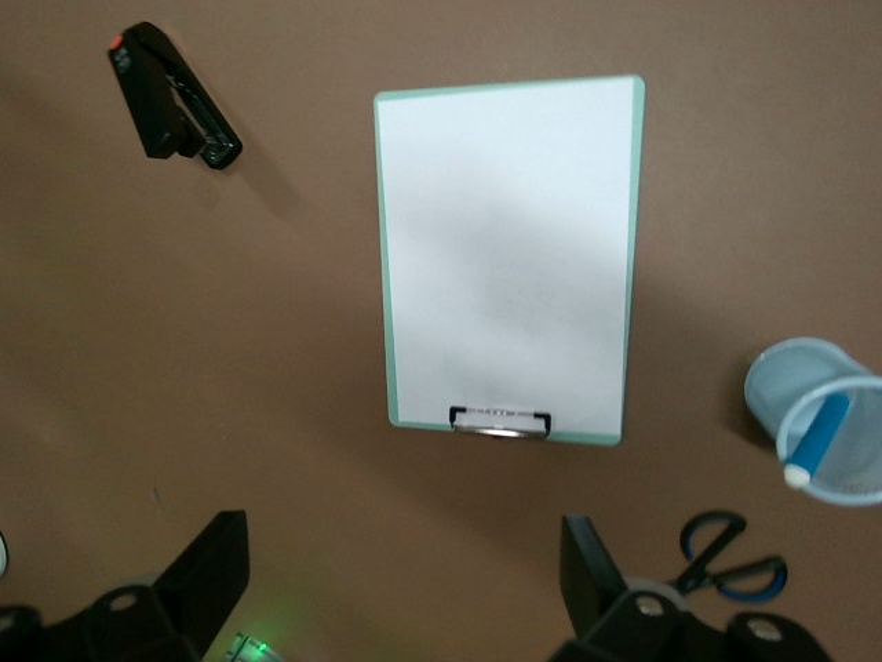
The horizontal and vertical correction to target the clipboard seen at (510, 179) is 7 cm to the right and 15 cm up.
Relative to where the gripper currently aims, the cup seen at (797, 373) lies 27 cm to the right and 1 cm up.
The horizontal offset in the image from the tool tip to the blue marker is 25 cm to the right.
The axial distance from the jaws to the clipboard is 31 cm.
